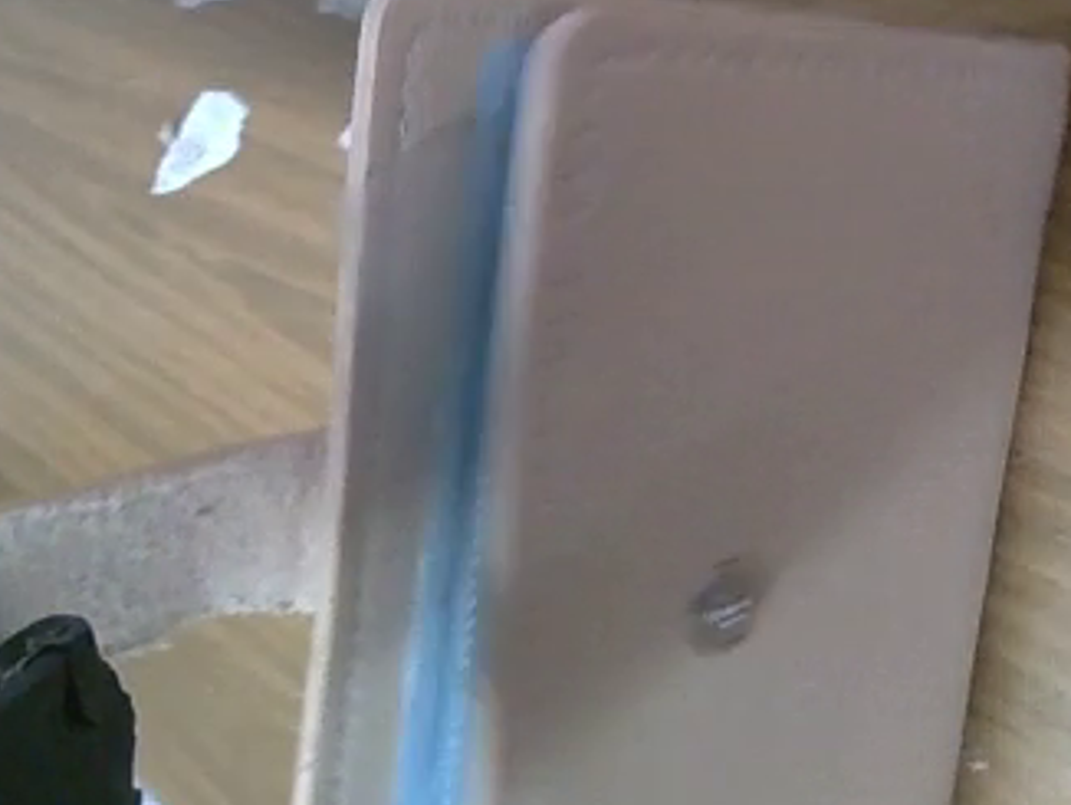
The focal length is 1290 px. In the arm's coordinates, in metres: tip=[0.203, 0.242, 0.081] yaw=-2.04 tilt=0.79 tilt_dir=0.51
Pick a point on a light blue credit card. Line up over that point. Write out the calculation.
Light blue credit card: pixel (445, 665)
Going straight down, the gripper lands at: (1024, 500)
Gap right in the picture ~ -0.023 m
Gap up in the picture ~ -0.004 m
Picture right, in the arm's axes = (cos(yaw), sin(yaw)) = (cos(-2.04), sin(-2.04)) = (-0.452, -0.892)
Picture up, in the arm's axes = (-sin(yaw), cos(yaw)) = (0.892, -0.452)
Move = gap right * picture right + gap up * picture up = -0.023 * (-0.452, -0.892) + (-0.004) * (0.892, -0.452) = (0.007, 0.022) m
Target = tip + move = (0.203, 0.242) + (0.007, 0.022) = (0.210, 0.264) m
Length of the move = sqrt(0.007**2 + 0.022**2) = 0.023 m
Lined up already (within 0.02 m)? 0.023 >= 0.02, so no
